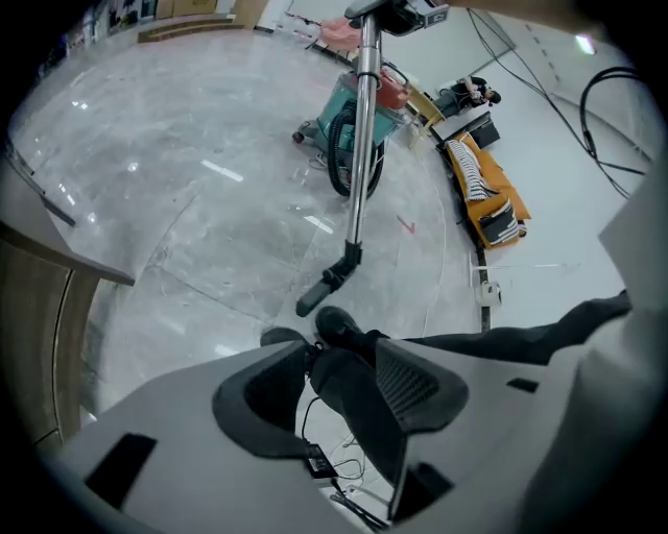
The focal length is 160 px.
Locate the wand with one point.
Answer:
(359,137)

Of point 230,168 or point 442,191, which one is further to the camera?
point 442,191

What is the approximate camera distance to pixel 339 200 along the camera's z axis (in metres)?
0.629

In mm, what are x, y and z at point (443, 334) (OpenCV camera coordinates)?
(630, 401, 799)

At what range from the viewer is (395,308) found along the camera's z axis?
2.085 ft

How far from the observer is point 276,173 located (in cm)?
51.3

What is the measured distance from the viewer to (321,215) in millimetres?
569

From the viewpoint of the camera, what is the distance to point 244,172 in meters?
0.454

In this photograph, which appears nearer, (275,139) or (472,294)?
(275,139)

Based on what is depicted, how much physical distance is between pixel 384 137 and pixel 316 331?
0.800 m

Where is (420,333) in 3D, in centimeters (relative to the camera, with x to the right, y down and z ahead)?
(40.0, 32.1, 68.3)

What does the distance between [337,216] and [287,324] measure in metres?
0.431

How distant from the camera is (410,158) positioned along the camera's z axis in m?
1.184

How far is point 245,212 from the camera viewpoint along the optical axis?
435 mm

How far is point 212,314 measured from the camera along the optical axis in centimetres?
33.3

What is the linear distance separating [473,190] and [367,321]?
5.420 ft

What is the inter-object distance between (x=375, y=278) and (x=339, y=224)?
0.838ft

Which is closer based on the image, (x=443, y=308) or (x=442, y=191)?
(x=443, y=308)
